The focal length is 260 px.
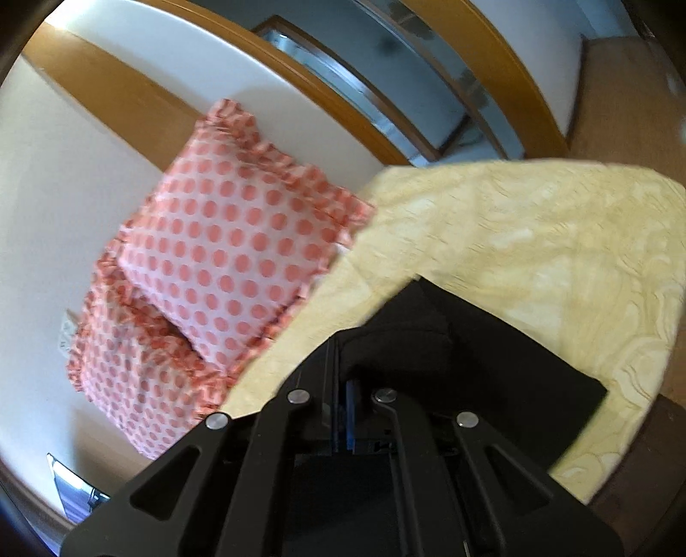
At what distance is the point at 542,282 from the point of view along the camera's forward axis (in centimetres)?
12.9

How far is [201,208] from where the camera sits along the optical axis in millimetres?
392

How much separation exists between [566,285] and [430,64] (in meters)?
1.339

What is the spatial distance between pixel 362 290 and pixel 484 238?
14.7 centimetres

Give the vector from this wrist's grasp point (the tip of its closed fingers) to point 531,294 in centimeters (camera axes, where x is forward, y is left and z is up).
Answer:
(0.3, -11.5, 2.8)

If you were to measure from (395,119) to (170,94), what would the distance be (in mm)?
1975

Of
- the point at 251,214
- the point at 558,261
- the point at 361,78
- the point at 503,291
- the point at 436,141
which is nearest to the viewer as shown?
the point at 558,261

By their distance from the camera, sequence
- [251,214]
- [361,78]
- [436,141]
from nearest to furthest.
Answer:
[251,214] < [361,78] < [436,141]

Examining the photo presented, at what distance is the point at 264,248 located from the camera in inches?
15.79

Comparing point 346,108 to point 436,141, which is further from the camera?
point 436,141

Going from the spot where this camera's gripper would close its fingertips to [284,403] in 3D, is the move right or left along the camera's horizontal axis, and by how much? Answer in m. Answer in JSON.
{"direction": "left", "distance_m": 0.020}

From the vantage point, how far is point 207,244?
15.60 inches

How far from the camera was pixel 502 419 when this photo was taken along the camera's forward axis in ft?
0.332

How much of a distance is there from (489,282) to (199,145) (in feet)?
1.668

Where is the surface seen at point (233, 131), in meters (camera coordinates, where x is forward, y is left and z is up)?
(0.439, 0.220, 0.301)

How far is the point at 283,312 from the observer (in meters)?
0.437

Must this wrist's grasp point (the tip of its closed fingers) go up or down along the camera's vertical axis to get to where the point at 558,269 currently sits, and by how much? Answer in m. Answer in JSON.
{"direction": "up", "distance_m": 0.043}

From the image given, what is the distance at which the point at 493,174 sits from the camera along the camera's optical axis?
0.218 metres

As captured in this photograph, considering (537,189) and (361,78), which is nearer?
(537,189)

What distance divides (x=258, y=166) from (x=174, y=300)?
0.289 metres

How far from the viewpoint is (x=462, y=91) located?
969mm

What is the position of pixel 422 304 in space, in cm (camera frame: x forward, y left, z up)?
(19.1, -6.0, -1.8)

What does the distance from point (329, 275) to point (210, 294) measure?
20.8 centimetres

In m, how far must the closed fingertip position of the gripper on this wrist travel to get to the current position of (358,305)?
0.154

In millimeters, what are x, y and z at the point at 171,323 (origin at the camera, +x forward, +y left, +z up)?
(542, 418, -104)

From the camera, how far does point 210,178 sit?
0.390 m

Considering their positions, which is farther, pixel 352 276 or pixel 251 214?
pixel 251 214
